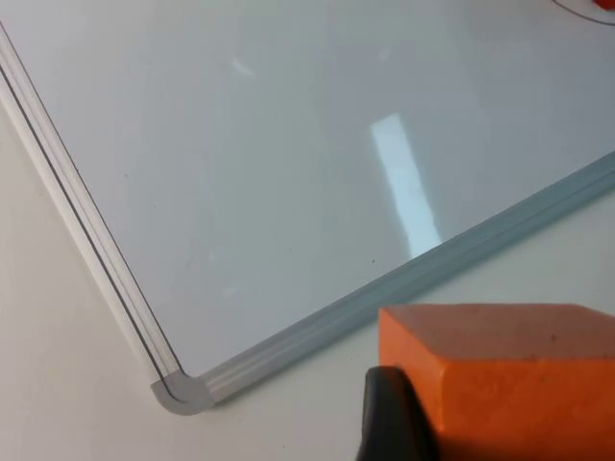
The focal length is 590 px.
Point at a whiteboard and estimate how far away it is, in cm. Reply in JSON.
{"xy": [279, 156], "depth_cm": 32.6}
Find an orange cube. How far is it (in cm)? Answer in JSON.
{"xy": [513, 379], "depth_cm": 9.2}
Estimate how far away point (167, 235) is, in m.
0.31
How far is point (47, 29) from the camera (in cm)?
31.1
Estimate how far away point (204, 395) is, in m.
0.31
